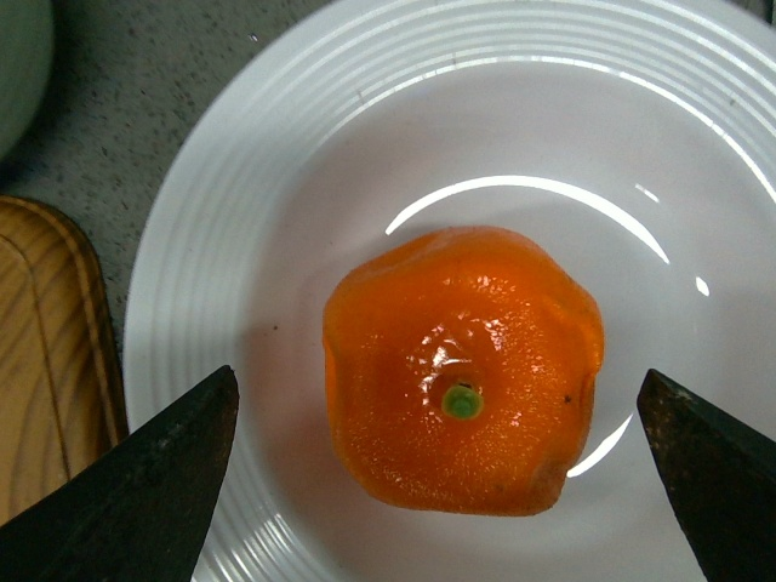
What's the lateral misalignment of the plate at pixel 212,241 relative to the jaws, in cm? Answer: left by 6.0
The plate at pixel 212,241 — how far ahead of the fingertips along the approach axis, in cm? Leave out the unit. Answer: 4.7
